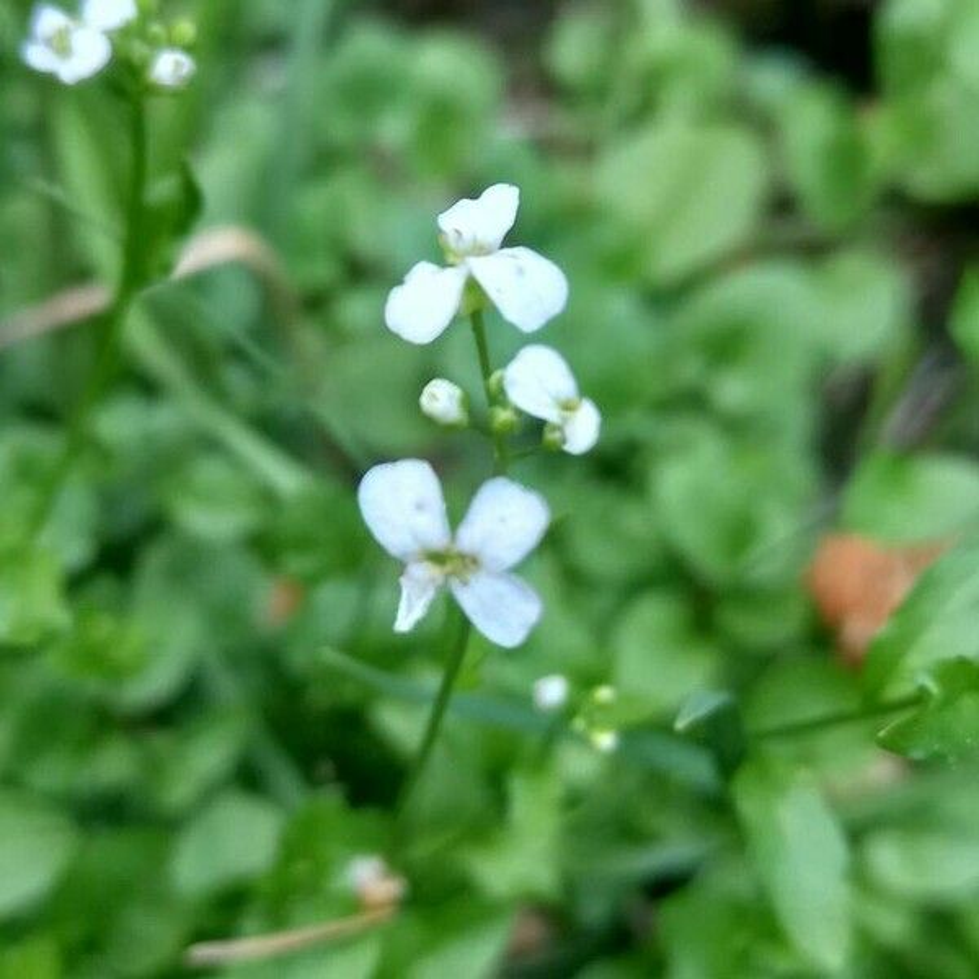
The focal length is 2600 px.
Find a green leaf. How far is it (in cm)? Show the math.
Position in the image: (798, 857)
Edge pixels: (761, 759), (839, 968)
Size in the image = √((839 - 761)² + (968 - 759)²) = 223 px
Actual size ≈ 1.3 cm
Distance = focal length · actual size / size in the image = 2600 · 1.3 / 223 = 15.2 cm
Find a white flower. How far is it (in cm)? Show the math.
Position in the image: (462, 552)
Edge pixels: (366, 475), (540, 611)
Size in the image = √((540 - 366)² + (611 - 475)²) = 221 px
Actual size ≈ 1.1 cm
Distance = focal length · actual size / size in the image = 2600 · 1.1 / 221 = 12.9 cm
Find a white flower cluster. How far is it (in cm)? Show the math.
Position in the image: (522, 387)
Edge pixels: (467, 615), (496, 185)
Size in the image = √((496 - 467)² + (615 - 185)²) = 431 px
Actual size ≈ 2.1 cm
Distance = focal length · actual size / size in the image = 2600 · 2.1 / 431 = 12.7 cm
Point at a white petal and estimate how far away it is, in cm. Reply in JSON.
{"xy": [521, 286], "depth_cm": 12.6}
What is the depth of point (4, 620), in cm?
16.1
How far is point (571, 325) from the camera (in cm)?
19.7
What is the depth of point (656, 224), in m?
0.215
